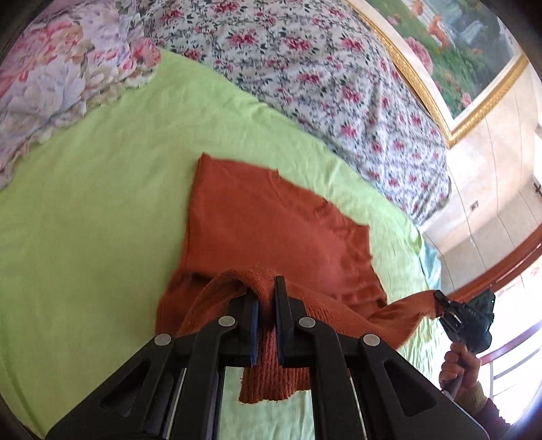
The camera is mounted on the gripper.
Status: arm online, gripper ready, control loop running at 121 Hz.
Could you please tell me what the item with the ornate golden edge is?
A framed picture
Could you estimate how far point (312,66) is from the camera?
Approx. 36.0 cm
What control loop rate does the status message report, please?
121 Hz
Calculate the distance from point (265,186) to point (383,112).
Approx. 40.2 cm
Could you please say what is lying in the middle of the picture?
It is a reddish-brown long-sleeved garment.
Let me know the depth of the sweater near (271,223).
Approx. 35.5 cm
Check which of point (382,243) and point (383,112) is farther from the camera.
Point (382,243)
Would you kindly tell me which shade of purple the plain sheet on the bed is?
The plain sheet is not purple; it is light green.
